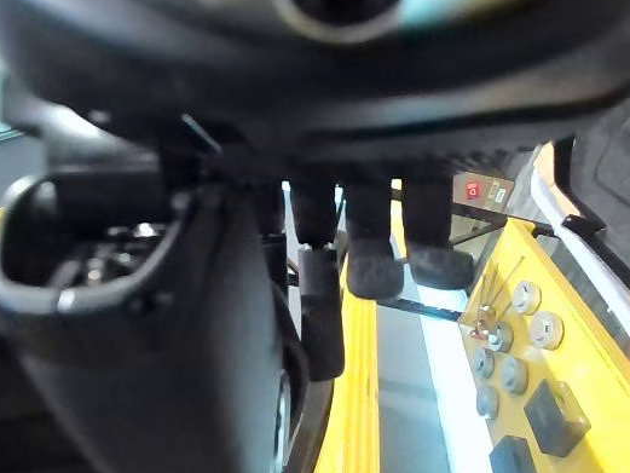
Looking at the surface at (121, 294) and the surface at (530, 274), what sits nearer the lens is the surface at (121, 294).
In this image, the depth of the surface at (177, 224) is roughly 5 centimeters.
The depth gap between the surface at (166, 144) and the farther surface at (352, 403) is 42 centimeters.
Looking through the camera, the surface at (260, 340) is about 7 centimeters away.
